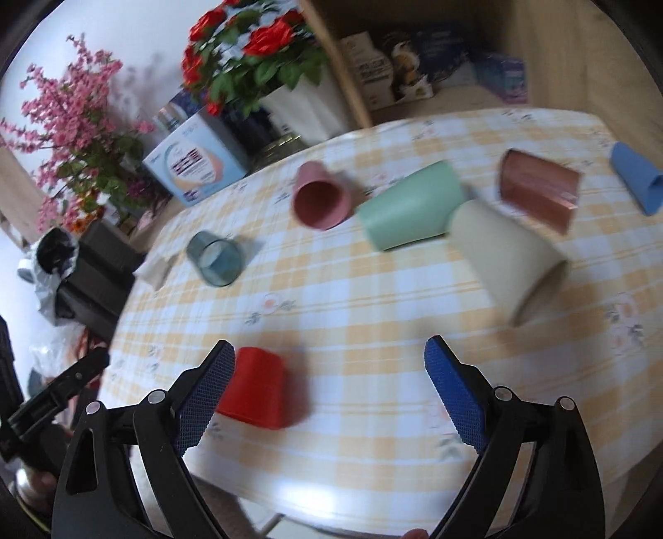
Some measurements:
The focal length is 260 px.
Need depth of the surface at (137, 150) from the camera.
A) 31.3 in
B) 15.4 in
A
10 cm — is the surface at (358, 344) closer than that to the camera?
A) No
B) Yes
A
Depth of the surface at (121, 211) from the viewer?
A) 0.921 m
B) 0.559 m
A
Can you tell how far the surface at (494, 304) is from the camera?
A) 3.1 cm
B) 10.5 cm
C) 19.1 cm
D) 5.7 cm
C
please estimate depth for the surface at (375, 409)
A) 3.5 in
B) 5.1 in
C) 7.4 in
C
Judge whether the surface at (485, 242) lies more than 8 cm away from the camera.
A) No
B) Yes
B
